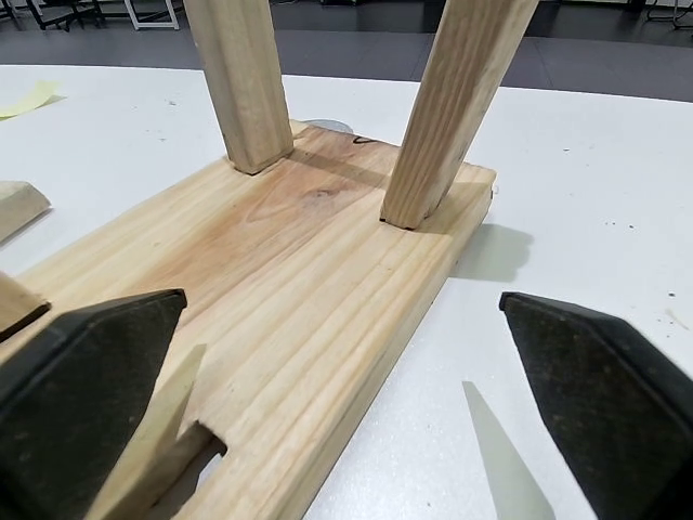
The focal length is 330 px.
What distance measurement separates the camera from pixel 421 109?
0.108 meters

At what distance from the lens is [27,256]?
0.554ft

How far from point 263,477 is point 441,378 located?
0.069 metres

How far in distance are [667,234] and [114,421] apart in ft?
0.795

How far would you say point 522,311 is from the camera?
0.282 ft

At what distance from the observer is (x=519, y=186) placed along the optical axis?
7.94 inches

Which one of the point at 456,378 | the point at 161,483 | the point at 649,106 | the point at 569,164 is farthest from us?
the point at 649,106

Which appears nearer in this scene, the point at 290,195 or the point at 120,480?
the point at 120,480

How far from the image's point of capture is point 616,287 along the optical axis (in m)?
0.145

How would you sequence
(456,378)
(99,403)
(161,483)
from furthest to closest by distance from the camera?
(456,378)
(161,483)
(99,403)

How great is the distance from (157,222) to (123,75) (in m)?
0.346

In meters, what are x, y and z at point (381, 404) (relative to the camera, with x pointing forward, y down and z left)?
(0.114, 0.044, -0.013)

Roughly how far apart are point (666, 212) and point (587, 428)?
187mm

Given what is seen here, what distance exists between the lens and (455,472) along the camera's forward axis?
0.100m

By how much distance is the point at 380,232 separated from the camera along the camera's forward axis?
0.462ft

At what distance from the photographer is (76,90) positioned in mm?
351

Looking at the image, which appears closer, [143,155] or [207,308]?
[207,308]

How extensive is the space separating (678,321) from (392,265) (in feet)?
0.393

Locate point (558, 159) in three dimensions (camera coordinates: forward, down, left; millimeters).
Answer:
(221, -80, -144)

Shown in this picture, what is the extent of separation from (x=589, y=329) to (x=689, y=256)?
153mm

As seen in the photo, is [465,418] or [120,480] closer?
[120,480]

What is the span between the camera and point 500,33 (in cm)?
8.8

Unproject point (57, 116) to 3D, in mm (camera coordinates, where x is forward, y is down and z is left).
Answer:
(303, -151, 266)
